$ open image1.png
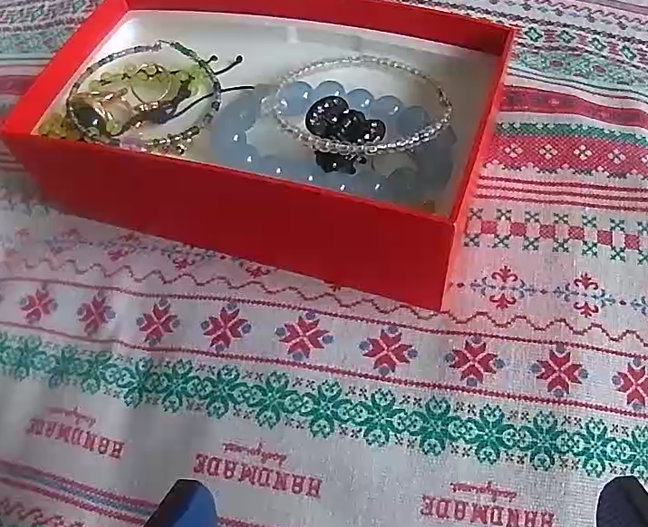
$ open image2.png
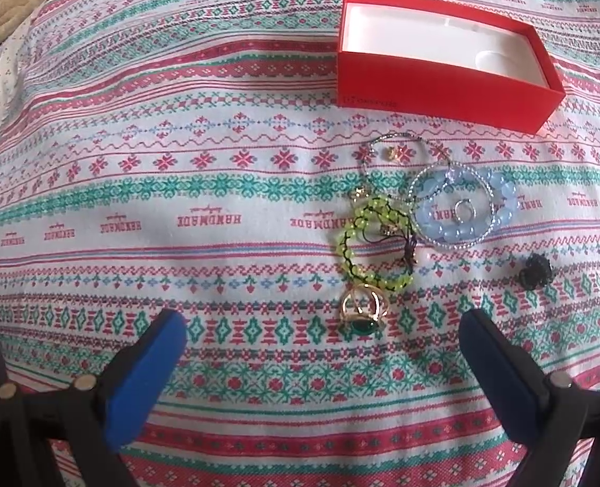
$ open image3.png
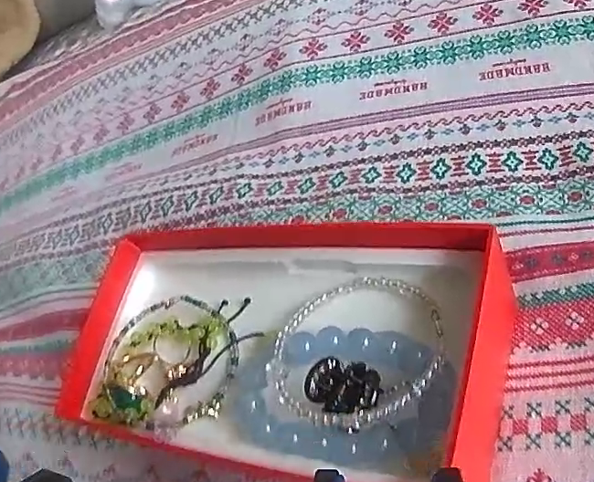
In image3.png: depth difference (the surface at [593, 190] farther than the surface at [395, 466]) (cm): 6
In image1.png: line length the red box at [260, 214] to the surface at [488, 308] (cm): 9
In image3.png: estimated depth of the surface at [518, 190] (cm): 25
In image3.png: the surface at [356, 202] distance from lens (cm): 29
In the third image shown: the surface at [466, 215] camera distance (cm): 25
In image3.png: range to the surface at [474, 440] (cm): 16
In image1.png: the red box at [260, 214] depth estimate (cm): 18
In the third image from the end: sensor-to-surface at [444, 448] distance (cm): 16
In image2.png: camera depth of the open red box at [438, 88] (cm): 20
